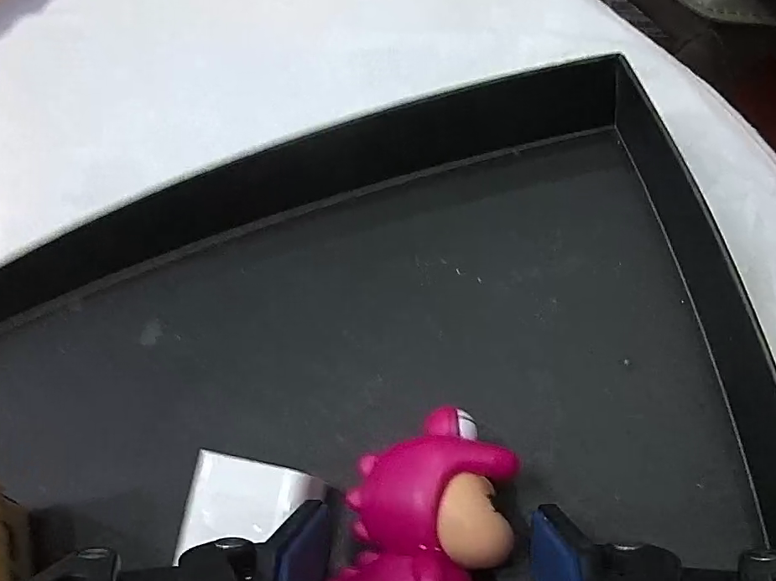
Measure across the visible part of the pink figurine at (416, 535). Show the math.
Actual span ≈ 3.4 cm
Endpoints: (357, 515), (498, 564)
Span in the image = √((498 − 357)² + (564 − 515)²) = 149 px
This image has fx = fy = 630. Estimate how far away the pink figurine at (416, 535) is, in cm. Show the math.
Distance from the camera = focal length × actual span ÷ span in the image = 630 × 3.4 ÷ 149 = 14.4 cm
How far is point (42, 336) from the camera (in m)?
0.241
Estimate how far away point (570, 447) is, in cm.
17.7
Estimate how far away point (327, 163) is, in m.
0.211
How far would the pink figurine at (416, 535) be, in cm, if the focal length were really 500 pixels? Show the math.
Distance from the camera = focal length × actual span ÷ span in the image = 500 × 3.4 ÷ 149 = 11.4 cm
